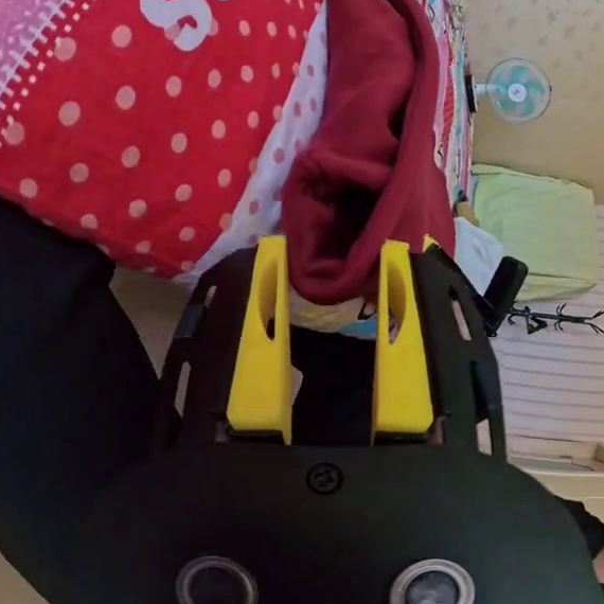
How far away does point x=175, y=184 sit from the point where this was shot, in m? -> 0.100 meters
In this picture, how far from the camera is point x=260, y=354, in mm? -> 81 millimeters
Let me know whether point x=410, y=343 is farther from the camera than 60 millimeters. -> yes
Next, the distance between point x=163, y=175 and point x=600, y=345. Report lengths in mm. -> 2777 millimeters
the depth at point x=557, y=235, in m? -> 1.586 meters
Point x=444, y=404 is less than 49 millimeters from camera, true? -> no
